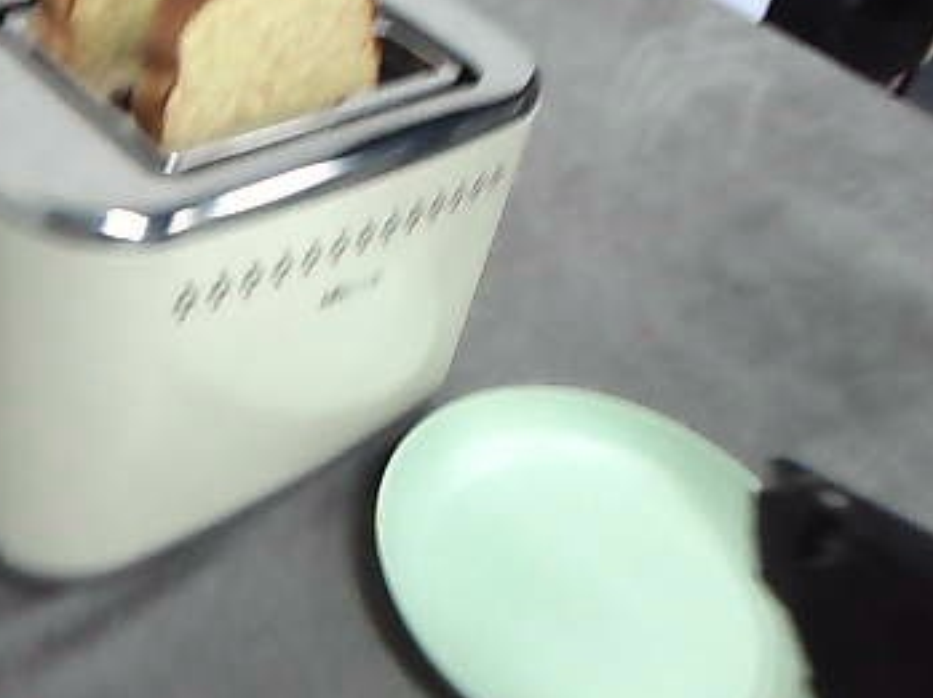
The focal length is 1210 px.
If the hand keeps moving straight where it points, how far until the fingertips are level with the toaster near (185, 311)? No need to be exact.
10 inches or so.

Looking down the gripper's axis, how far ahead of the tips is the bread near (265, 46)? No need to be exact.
Around 12 inches to go.

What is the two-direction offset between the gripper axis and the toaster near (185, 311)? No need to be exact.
Move the gripper 2 inches to the left and 3 inches down.

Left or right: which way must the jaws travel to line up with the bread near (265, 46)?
Going by the photo, left.

